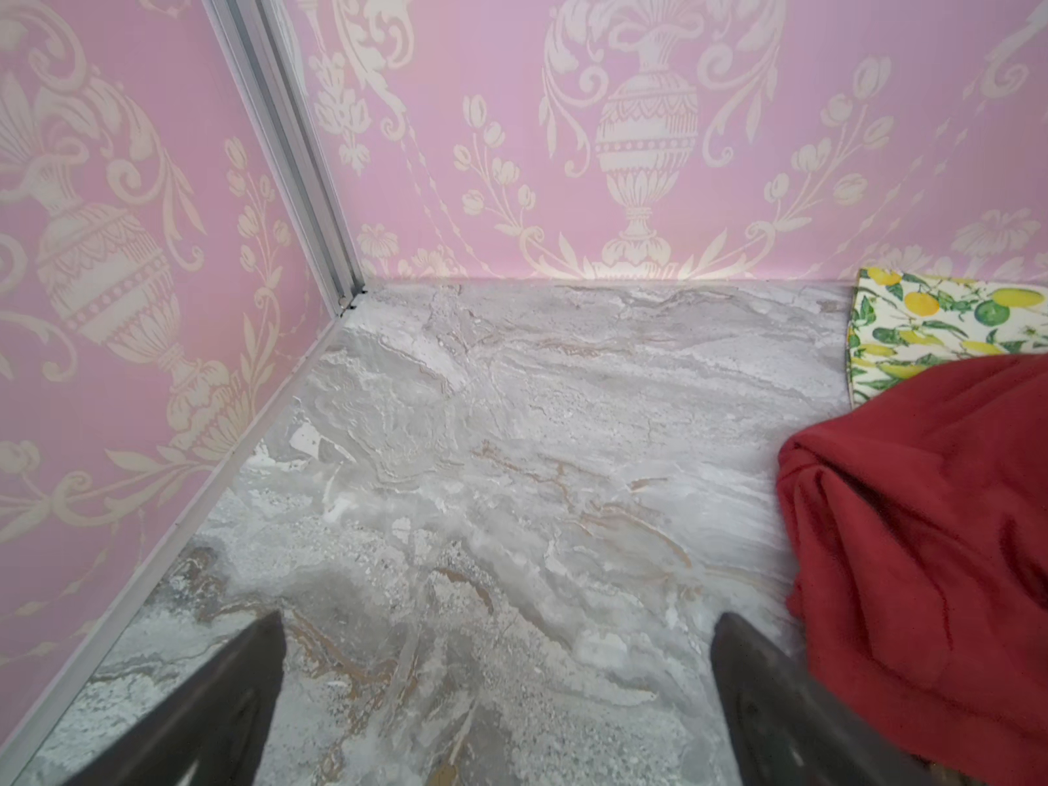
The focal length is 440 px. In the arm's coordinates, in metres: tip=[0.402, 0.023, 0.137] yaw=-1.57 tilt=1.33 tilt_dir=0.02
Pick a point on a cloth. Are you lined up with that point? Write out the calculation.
Cloth: at (957, 495)
Going straight down, the gripper lands at: (523, 778)
Gap right in the picture ≈ 0.206 m
Gap up in the picture ≈ 0.082 m
Picture right, in the arm's axes = (cos(yaw), sin(yaw)) = (cos(-1.57), sin(-1.57)) = (0.001, -1.000)
Picture up, in the arm's axes = (-sin(yaw), cos(yaw)) = (1.000, 0.001)
Move = gap right × picture right + gap up × picture up = 0.206 × (0.001, -1.000) + 0.082 × (1.000, 0.001) = (0.082, -0.206) m
New position = tip + move = (0.402, 0.023) + (0.082, -0.206) = (0.484, -0.183) m
Length of the move = √(0.082² + (-0.206)²) = 0.222 m
Lined up (within 0.02 m)? 0.222 ≥ 0.02, so no
